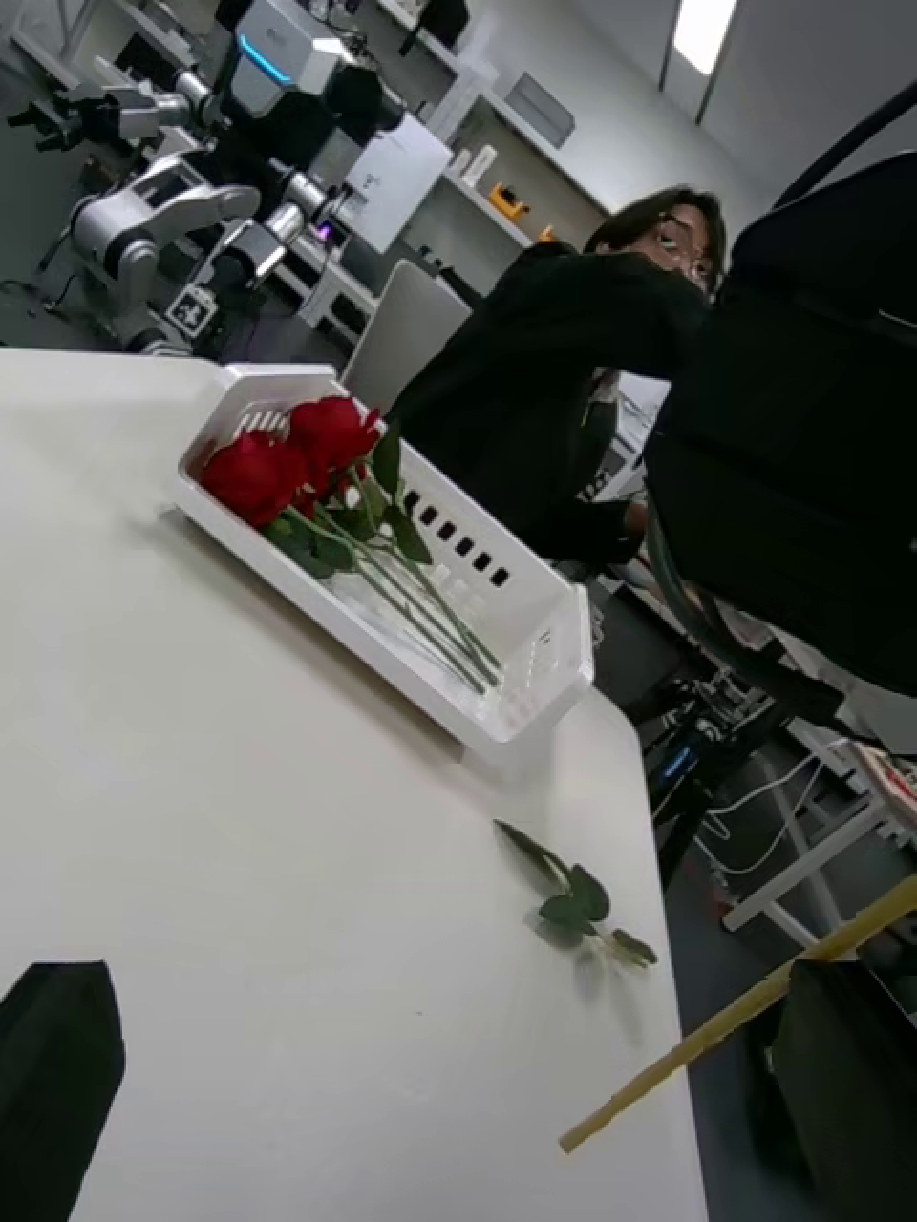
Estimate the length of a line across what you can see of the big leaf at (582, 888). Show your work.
Physical size: about 3.8 cm
Opposite edges: (569, 875), (607, 913)
Apparent size = sqrt((607 - 569)^2 + (913 - 875)^2) = 54 px
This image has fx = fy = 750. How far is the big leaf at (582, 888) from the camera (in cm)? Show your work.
Depth = focal length * physical size / apparent size = 750 * 3.8 / 54 = 52.8 cm
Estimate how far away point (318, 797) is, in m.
0.452
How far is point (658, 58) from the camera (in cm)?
472.8
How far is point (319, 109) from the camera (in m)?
1.785
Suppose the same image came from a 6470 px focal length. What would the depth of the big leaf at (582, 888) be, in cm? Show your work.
Depth = focal length * physical size / apparent size = 6470 * 3.8 / 54 = 455.3 cm
